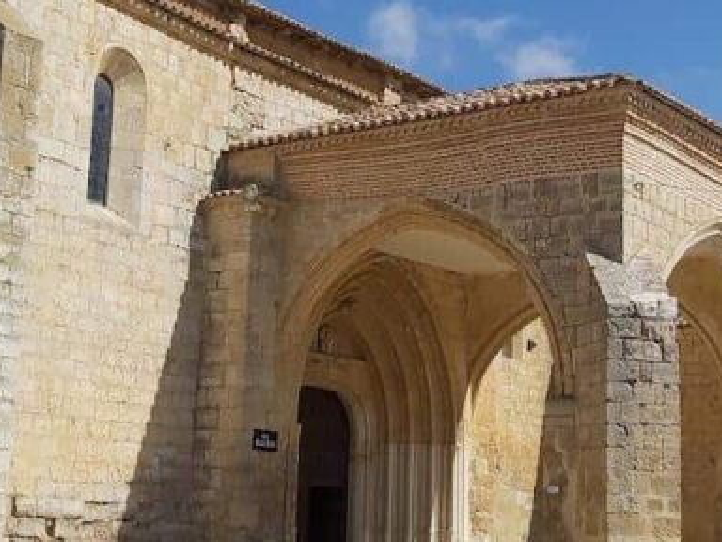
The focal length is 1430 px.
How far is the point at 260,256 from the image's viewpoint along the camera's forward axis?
631 inches

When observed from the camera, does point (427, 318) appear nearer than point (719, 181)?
No

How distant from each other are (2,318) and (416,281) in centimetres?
670

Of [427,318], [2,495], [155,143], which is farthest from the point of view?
[427,318]

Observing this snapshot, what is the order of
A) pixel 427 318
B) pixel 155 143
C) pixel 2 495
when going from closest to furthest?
pixel 2 495, pixel 155 143, pixel 427 318

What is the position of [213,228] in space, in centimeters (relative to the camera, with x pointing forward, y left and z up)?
(1620, 165, 48)

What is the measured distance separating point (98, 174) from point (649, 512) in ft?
22.1

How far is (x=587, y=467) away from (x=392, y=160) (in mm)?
4263

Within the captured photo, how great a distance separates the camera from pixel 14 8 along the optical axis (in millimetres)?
14149

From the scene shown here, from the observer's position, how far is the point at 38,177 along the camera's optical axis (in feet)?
46.3

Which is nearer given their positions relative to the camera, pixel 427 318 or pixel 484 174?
pixel 484 174

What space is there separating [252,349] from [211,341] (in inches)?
18.9

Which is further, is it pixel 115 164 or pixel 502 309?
pixel 502 309

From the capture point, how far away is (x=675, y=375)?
13.2 m

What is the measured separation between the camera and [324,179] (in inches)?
634

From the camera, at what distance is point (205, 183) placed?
16.4m

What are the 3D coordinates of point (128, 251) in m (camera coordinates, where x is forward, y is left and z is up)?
(15.19, 2.43, 0.21)

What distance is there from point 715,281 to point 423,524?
5.10m

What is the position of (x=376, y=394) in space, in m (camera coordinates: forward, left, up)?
(19.18, -0.22, -1.64)

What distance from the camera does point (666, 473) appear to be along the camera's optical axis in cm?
1298

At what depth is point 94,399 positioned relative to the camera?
14.6 m

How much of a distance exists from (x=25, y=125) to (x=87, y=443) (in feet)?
10.6

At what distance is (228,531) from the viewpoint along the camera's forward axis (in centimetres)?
1548
